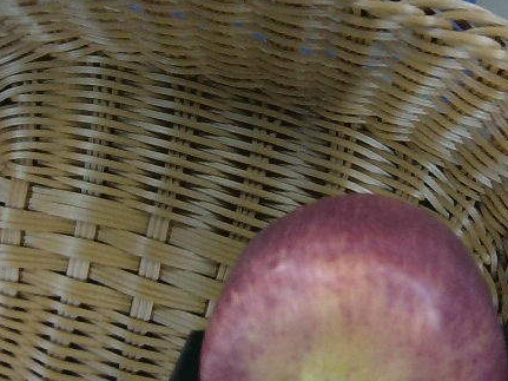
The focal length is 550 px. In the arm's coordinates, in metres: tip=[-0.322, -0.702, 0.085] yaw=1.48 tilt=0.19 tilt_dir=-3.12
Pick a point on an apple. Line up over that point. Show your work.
Apple: at (356, 327)
Spot straight below the gripper: (348, 350)
Offset right in the picture ≈ 0.001 m
Offset up in the picture ≈ 0.015 m
Picture right, in the arm's axes = (cos(yaw), sin(yaw)) = (cos(1.48), sin(1.48)) = (0.091, 0.996)
Picture up, in the arm's axes = (-sin(yaw), cos(yaw)) = (-0.996, 0.091)
Move = offset right × picture right + offset up × picture up = 0.001 × (0.091, 0.996) + 0.015 × (-0.996, 0.091) = (-0.015, 0.002) m
New position = tip + move = (-0.322, -0.702) + (-0.015, 0.002) = (-0.337, -0.700) m
Length of the move = √((-0.015)² + 0.002²) = 0.015 m
Lined up before the move (within 0.02 m)? 0.015 < 0.02, so yes
